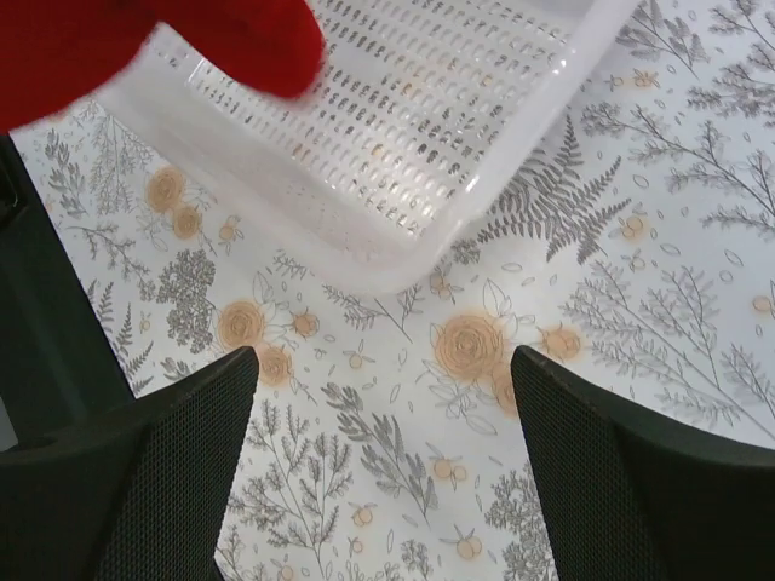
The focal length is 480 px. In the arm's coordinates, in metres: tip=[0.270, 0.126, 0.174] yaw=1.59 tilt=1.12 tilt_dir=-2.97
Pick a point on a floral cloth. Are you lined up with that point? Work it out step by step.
Floral cloth: at (385, 471)
Going straight down, the gripper lands at: (463, 380)
Gap right in the picture ≈ -0.053 m
Gap up in the picture ≈ -0.058 m
Picture right, in the arm's axes = (cos(yaw), sin(yaw)) = (cos(1.59), sin(1.59)) = (-0.019, 1.000)
Picture up, in the arm's axes = (-sin(yaw), cos(yaw)) = (-1.000, -0.019)
Move = gap right × picture right + gap up × picture up = -0.053 × (-0.019, 1.000) + (-0.058) × (-1.000, -0.019) = (0.059, -0.052) m
Target = tip + move = (0.270, 0.126) + (0.059, -0.052) = (0.329, 0.074) m
Length of the move = √(0.059² + (-0.052)²) = 0.079 m
Lined up (within 0.02 m)? 0.079 ≥ 0.02, so no
